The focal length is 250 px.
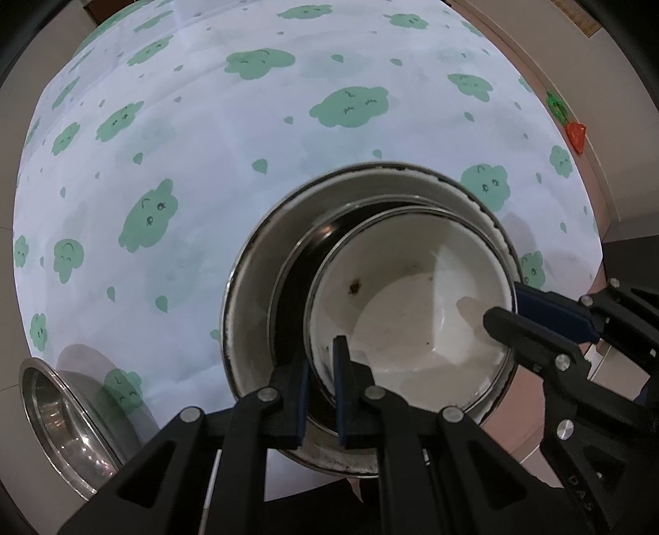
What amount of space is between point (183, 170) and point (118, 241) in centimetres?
8.3

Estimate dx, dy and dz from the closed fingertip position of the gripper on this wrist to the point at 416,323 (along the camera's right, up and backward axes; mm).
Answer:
(60, 8, -21)

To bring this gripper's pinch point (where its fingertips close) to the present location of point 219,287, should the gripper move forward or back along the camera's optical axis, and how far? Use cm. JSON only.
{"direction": "forward", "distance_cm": 3.4}

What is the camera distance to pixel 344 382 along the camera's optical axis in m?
0.086

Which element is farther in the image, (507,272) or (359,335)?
(359,335)

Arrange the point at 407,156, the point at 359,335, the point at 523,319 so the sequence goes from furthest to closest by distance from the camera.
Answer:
1. the point at 407,156
2. the point at 359,335
3. the point at 523,319

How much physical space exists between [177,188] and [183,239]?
42 millimetres

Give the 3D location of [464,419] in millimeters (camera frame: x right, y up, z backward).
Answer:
(44, -43, -60)

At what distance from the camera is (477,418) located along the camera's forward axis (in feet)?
0.355

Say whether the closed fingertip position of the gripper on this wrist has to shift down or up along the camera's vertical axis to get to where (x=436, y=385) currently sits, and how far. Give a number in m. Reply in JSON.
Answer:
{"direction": "down", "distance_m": 0.030}

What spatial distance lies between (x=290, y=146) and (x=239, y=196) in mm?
53

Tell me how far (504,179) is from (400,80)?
13.3cm

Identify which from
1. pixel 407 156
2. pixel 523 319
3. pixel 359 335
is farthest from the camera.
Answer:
pixel 407 156

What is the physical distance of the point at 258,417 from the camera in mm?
68

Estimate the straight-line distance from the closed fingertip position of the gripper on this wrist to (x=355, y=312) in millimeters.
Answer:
32

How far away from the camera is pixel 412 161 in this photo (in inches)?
6.76

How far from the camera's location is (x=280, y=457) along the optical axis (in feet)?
0.515

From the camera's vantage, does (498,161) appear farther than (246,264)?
Yes

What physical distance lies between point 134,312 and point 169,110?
0.597 feet

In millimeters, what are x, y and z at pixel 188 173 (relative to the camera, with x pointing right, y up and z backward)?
(-103, 83, -163)

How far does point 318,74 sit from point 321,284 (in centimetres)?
19.5

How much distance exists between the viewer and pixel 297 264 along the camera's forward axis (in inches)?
4.51

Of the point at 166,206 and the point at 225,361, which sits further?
the point at 166,206

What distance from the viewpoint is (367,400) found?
0.245ft

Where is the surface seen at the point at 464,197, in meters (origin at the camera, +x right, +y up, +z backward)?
(0.072, 0.042, -0.108)

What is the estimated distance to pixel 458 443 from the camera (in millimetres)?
52

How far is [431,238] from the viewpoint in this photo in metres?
0.126
